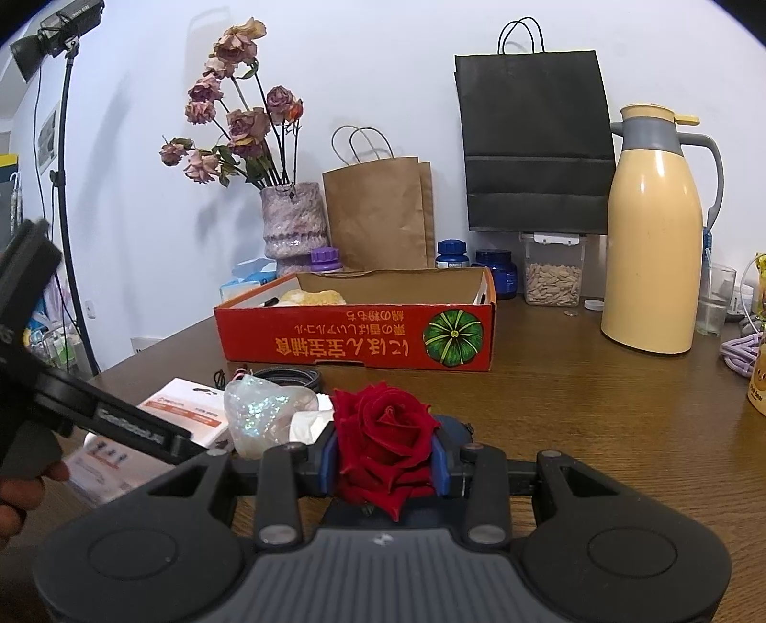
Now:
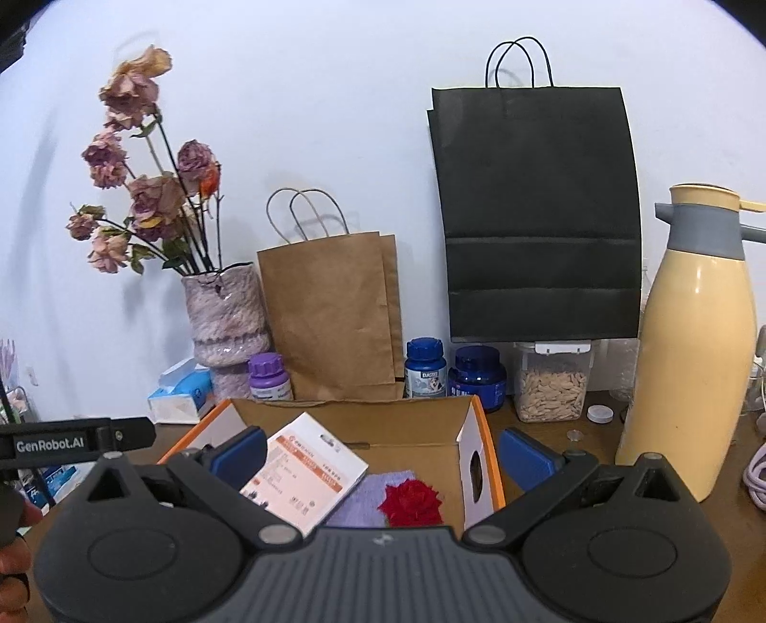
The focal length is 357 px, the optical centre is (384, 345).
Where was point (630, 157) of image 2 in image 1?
[603, 101]
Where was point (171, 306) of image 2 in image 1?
[243, 224]
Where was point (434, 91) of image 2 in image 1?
[456, 57]
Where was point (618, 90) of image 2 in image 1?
[593, 52]
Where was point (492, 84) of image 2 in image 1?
[500, 52]
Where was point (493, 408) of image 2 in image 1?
[506, 294]
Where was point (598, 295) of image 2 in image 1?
[582, 200]
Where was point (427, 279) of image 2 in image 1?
[455, 197]
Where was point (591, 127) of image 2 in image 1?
[572, 80]
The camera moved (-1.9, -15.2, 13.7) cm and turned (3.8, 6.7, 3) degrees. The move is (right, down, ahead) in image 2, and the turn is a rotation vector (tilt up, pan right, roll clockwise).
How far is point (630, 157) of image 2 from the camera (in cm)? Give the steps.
Same point in image 1: (603, 101)
Lens distortion: too large to triangulate
Depth by eye ~ 31.0 cm
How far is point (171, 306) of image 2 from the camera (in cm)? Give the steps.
Same point in image 1: (243, 224)
Lens distortion: too large to triangulate
Depth by eye ~ 66.6 cm
